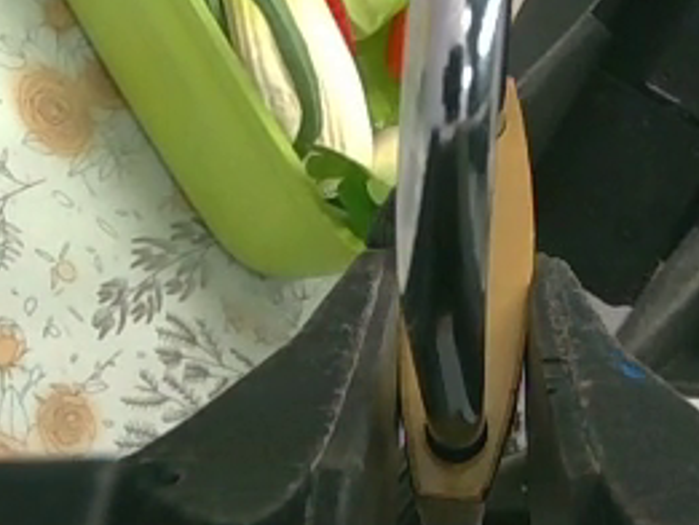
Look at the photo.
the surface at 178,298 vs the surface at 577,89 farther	The surface at 178,298
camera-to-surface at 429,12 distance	10.3 cm
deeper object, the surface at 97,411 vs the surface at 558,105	The surface at 97,411
